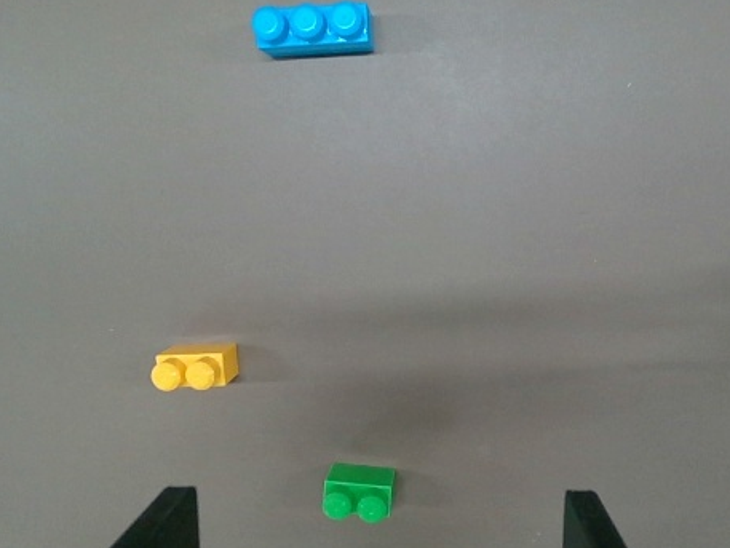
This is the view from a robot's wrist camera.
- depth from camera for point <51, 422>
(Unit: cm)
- approx. 64.6 centimetres
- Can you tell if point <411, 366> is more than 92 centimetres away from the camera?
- no
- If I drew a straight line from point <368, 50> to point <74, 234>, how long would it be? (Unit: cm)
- approx. 32.6 centimetres
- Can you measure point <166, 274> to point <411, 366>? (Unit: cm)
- approx. 24.8 centimetres
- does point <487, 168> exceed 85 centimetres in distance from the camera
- no
